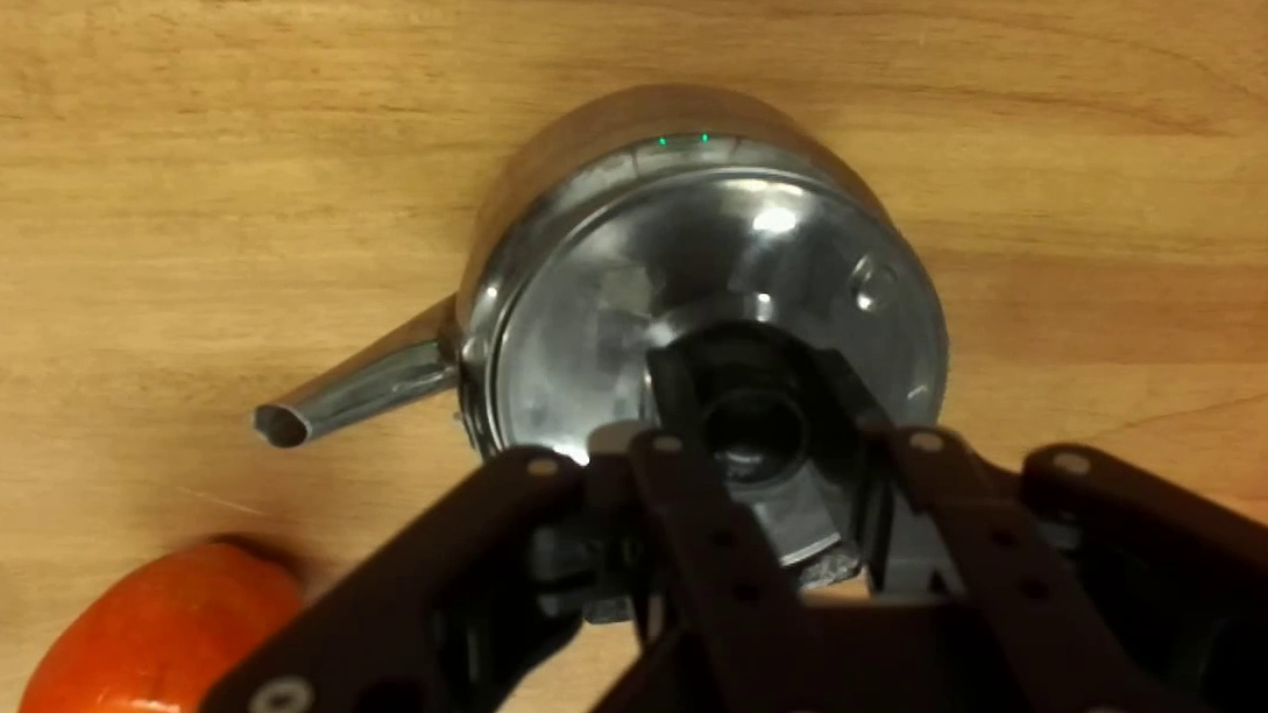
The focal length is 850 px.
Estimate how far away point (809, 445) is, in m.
0.16
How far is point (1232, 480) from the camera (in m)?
0.31
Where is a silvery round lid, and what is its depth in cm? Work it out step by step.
Location: (727, 241)
Opposite edges: (501, 329), (929, 282)
Size in the image = sqrt((929 - 501)^2 + (329 - 282)^2) = 431 px
Physical size: about 8.6 cm
Depth = focal length * physical size / size in the image = 850 * 8.6 / 431 = 17.0 cm
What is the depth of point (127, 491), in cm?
28.6
